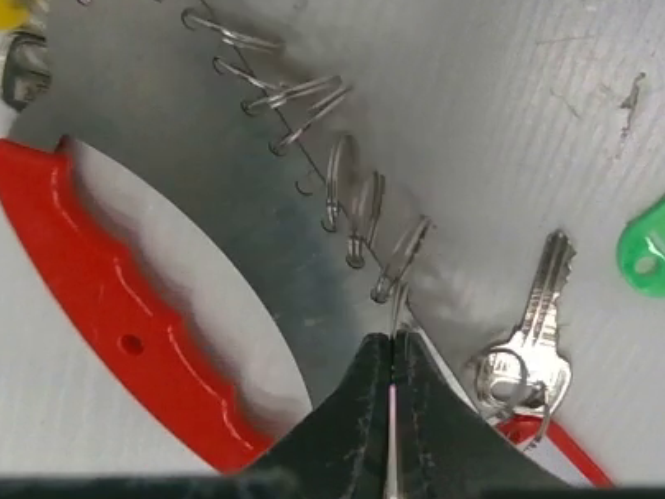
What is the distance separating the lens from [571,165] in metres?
0.168

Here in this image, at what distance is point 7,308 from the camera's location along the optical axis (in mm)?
205

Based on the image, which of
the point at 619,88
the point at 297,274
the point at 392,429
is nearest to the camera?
the point at 392,429

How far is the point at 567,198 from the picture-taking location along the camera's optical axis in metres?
0.171

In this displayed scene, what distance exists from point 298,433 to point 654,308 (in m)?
0.124

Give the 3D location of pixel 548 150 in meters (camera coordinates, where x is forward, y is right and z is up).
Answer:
(0.167, 0.052, 0.024)

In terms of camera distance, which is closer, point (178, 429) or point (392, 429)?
point (392, 429)

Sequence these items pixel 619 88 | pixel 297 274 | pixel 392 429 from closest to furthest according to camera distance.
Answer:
pixel 392 429, pixel 619 88, pixel 297 274

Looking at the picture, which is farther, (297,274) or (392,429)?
(297,274)

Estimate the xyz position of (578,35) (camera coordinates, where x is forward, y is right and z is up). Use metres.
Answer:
(0.157, 0.056, 0.049)

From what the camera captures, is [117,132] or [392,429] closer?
[392,429]

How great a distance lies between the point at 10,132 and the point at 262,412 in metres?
0.098

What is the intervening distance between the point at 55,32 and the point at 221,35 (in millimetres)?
39

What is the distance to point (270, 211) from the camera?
0.182m

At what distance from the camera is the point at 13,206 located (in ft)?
0.614

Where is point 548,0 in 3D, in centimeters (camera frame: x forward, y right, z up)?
(15.5, 4.9, 5.6)

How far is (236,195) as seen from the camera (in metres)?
0.182

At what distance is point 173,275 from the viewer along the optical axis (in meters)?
0.193

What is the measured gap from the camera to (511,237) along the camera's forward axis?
17.7 cm

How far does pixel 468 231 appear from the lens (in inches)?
6.99

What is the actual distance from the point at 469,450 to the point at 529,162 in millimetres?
102

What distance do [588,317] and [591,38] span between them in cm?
7.1

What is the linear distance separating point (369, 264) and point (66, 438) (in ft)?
0.360
